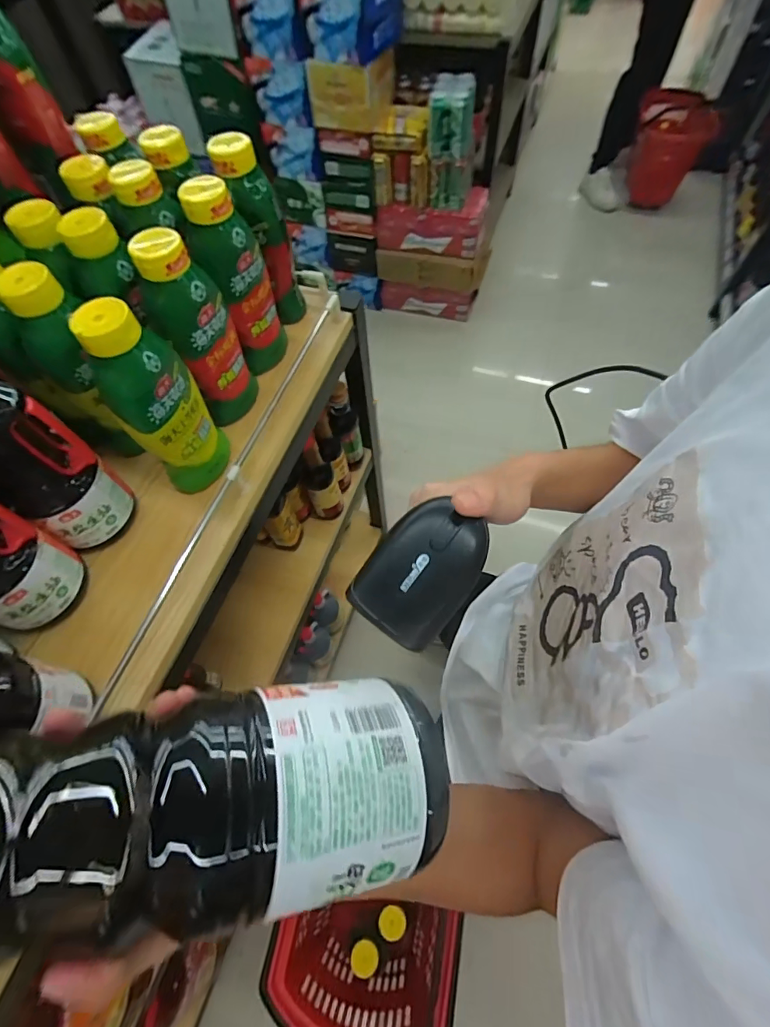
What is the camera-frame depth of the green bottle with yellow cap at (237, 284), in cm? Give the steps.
Edges: (186, 180), (281, 361)
Real size across the line of sight ≈ 26.9 cm
Size in the image = √((281 - 186)² + (361 - 180)²) = 204 px
Focal length ≈ 460 px
Distance = focal length · real size / size in the image = 460 · 26.9 / 204 = 60.7 cm
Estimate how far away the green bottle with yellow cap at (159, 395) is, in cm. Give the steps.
Edges: (86, 302), (214, 483)
Real size across the line of sight ≈ 25.1 cm
Size in the image = √((214 - 86)² + (483 - 302)²) = 222 px
Distance = focal length · real size / size in the image = 460 · 25.1 / 222 = 52.0 cm
